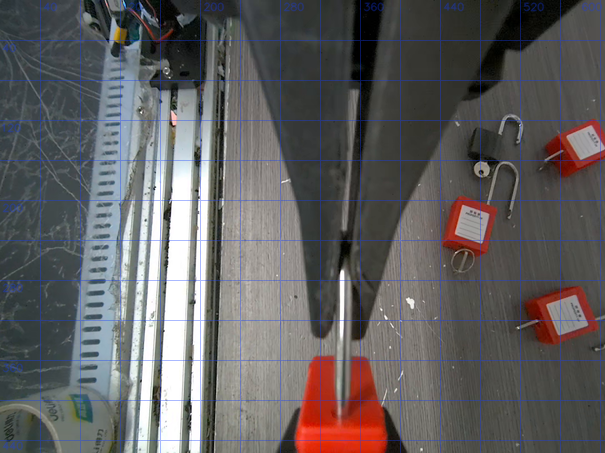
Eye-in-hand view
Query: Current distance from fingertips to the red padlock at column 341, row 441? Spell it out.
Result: Thirty-two millimetres.
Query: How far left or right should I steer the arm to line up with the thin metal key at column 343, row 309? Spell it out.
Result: Two millimetres right.
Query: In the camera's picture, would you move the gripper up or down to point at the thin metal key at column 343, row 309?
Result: Up.
